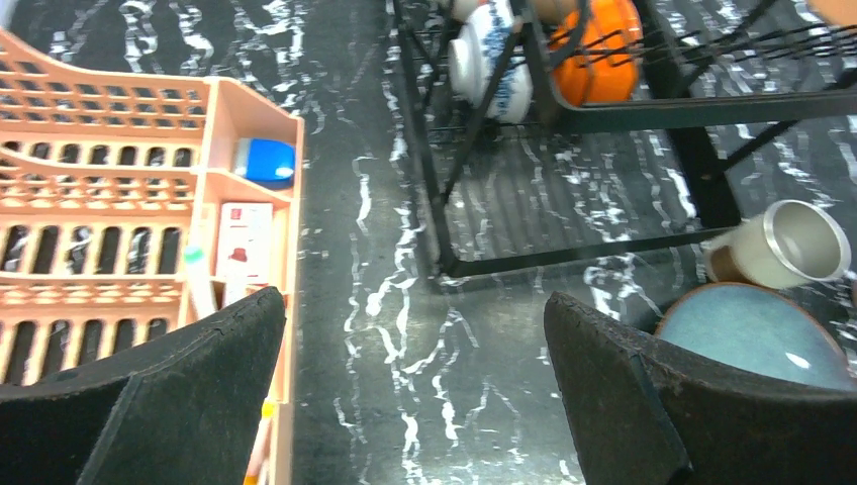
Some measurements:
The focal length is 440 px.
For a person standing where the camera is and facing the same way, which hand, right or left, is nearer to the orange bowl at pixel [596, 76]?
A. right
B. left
A. right
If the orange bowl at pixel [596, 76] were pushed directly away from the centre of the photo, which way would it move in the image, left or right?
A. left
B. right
B. right
